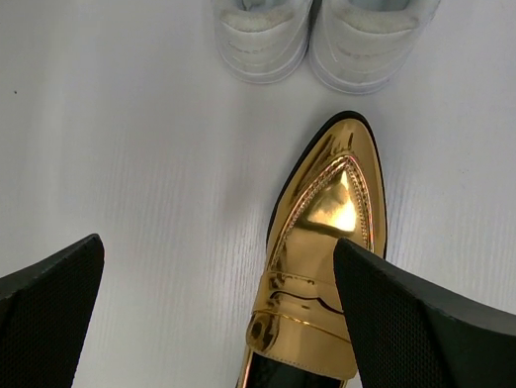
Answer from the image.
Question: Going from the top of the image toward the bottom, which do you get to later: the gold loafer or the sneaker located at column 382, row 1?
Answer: the gold loafer

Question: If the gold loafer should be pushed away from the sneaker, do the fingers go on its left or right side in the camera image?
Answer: right

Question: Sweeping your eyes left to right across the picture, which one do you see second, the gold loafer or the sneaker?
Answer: the sneaker

